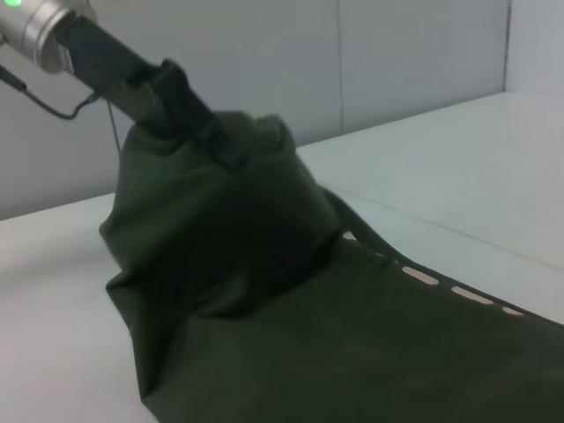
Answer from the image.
Query: which of the surface at <373, 175> and the lifted cloth at <220, 229> does the camera see from farther away
Result: surface at <373, 175>
Query: The surface at <358, 238> is how far from the camera (cm)?
Result: 52.7
Query: Along the viewing direction, how far away is the surface at <402, 393> (cm)?
Result: 31.9
Query: Could you check which is nearer to the camera, the surface at <374, 109> or the surface at <290, 278>?
Result: surface at <290, 278>
